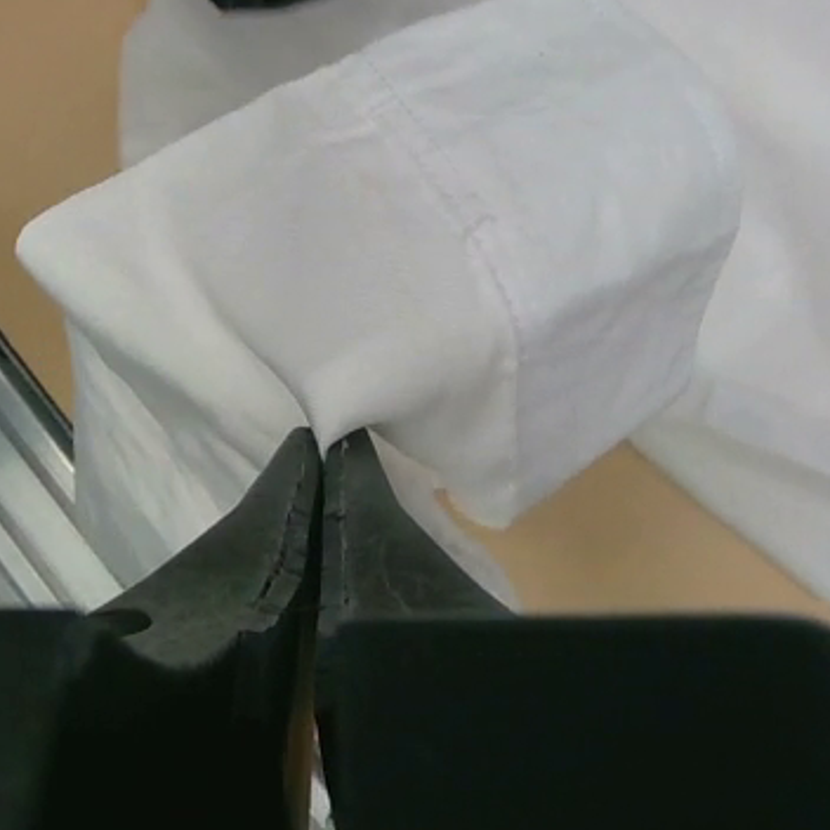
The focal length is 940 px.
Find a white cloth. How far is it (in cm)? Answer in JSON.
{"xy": [449, 246], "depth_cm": 16.1}
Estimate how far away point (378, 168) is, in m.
0.171
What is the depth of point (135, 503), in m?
0.185
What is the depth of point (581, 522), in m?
0.380
